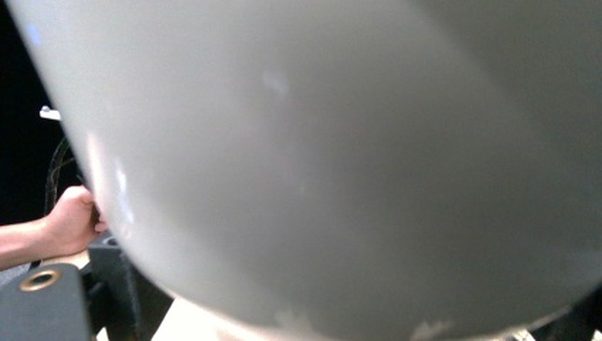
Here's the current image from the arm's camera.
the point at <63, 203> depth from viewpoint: 14.1 inches
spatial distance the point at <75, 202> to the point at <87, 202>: 0.5 inches
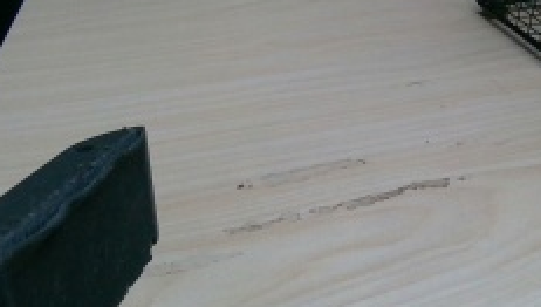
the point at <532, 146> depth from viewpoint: 9.2 inches
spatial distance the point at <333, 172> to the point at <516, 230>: 3.3 inches
